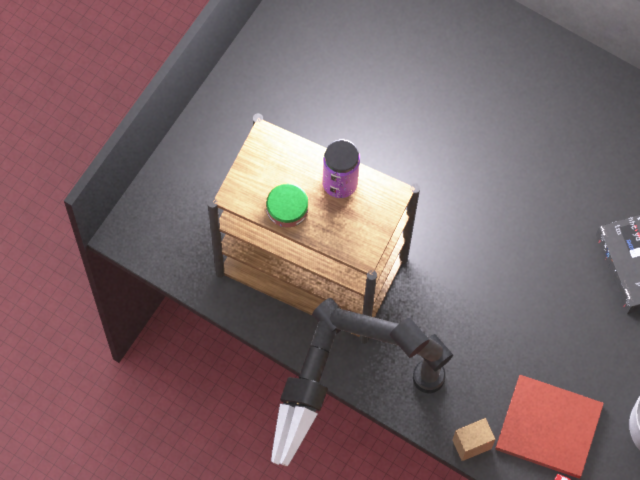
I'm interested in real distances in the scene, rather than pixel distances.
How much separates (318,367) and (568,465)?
2.092ft

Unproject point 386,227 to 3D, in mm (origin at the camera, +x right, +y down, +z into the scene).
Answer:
(133, -25, 3702)

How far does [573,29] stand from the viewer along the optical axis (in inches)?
170.20

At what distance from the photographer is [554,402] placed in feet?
13.112

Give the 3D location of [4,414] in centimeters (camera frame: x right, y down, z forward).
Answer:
(-83.8, 46.4, 490.7)

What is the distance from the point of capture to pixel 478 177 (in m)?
4.203

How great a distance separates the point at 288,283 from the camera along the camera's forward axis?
3956mm

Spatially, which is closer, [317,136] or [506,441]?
[506,441]

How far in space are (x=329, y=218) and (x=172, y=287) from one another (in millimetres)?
544

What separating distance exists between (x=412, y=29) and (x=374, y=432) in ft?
3.802

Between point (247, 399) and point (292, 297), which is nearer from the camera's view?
point (292, 297)

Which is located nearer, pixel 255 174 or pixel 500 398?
pixel 255 174

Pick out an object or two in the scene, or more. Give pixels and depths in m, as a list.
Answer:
- jar (341, 168): 3.592 m
- can (287, 205): 3.678 m

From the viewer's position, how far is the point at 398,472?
191.63 inches

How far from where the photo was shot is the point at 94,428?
4897 mm

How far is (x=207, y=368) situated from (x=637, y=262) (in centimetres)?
136.7

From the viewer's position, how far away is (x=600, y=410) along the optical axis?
3.992 meters

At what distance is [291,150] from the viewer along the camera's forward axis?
3758mm
